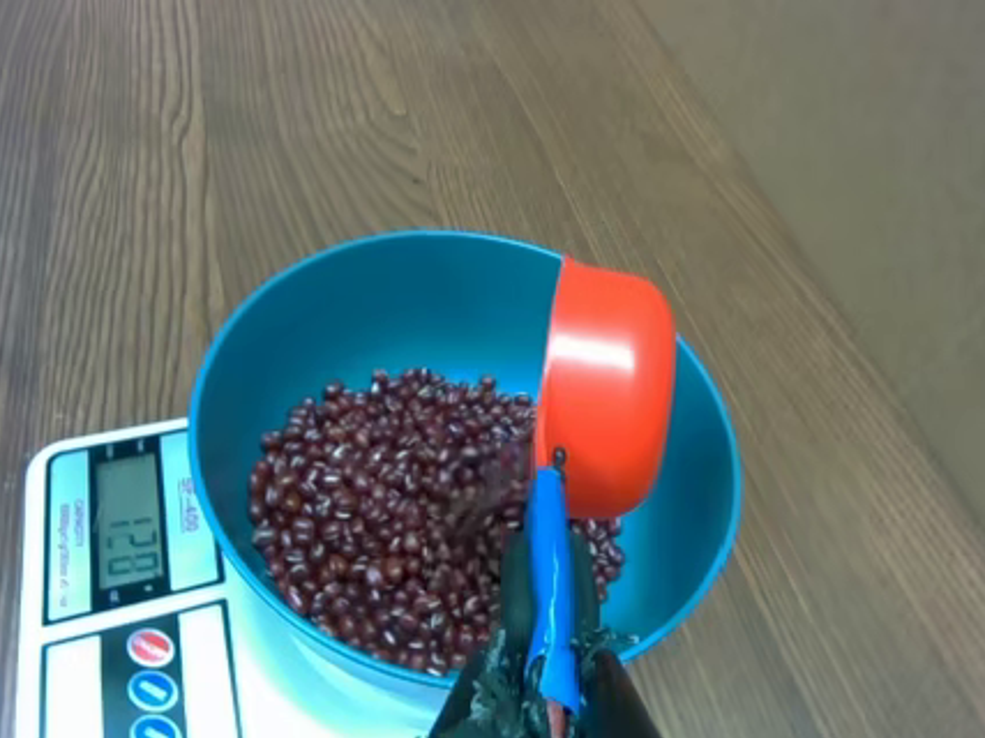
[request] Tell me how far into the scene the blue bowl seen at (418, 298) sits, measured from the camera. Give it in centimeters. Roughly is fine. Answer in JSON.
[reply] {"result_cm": 29}
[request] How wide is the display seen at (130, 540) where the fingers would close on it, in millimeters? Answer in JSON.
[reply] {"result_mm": 22}
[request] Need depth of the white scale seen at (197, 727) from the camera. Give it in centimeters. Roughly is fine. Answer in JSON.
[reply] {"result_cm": 23}
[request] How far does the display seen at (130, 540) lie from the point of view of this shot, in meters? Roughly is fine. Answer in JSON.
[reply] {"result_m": 0.26}
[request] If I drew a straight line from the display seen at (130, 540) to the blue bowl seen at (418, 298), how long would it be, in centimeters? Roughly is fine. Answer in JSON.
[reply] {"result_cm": 13}
